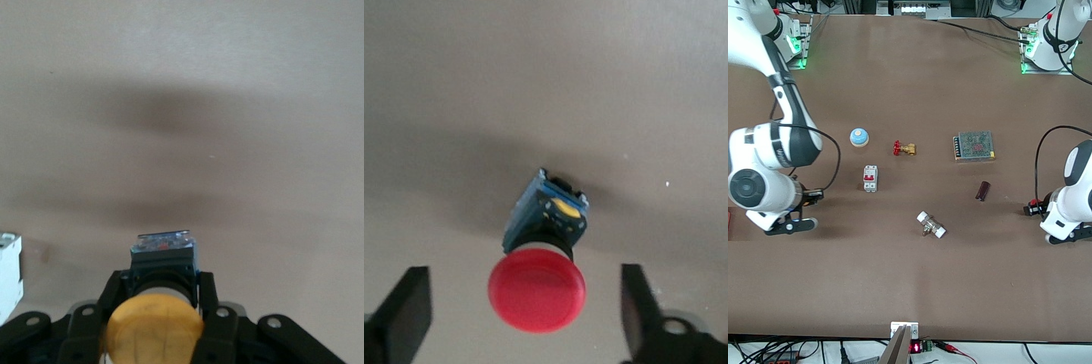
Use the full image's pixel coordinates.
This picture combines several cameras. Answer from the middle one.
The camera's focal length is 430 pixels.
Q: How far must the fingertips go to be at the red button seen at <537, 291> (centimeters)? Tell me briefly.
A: Looks like 0.7 centimeters.
